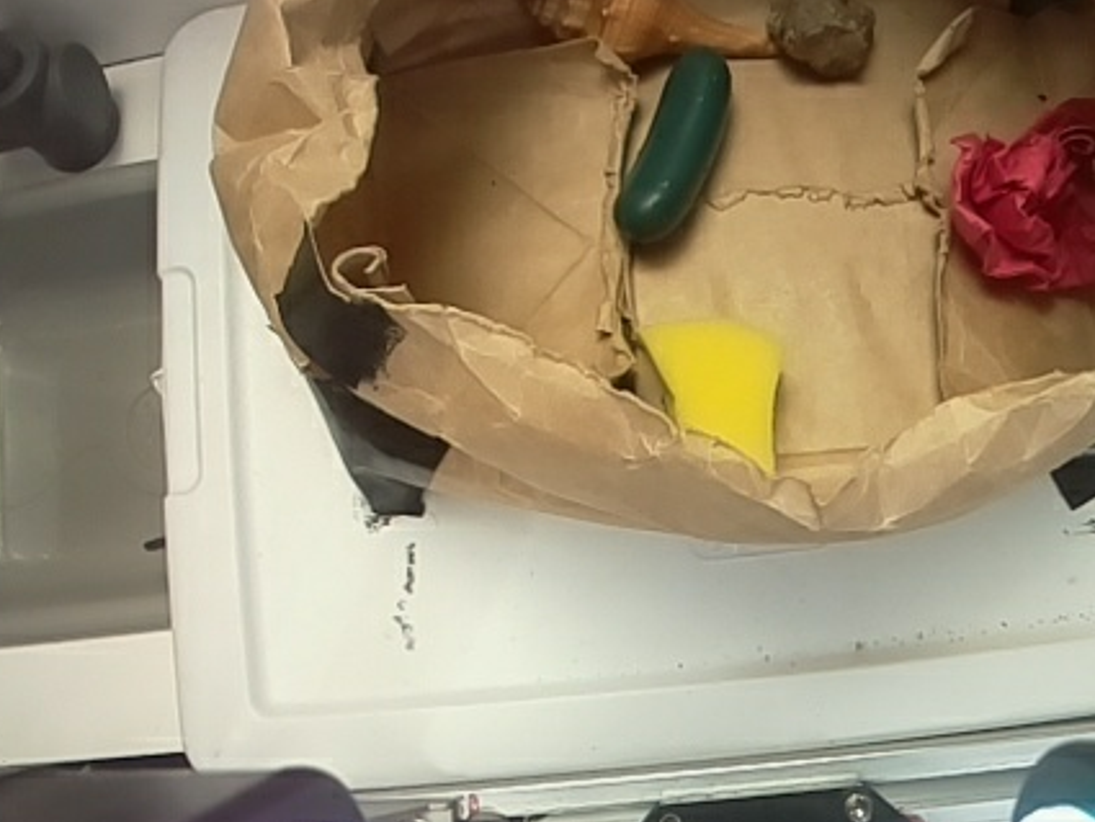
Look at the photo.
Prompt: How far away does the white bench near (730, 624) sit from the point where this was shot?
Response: Its depth is about 0.28 m.

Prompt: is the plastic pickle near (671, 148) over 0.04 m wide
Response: No

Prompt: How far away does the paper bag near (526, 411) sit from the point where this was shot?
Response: Around 0.17 m.

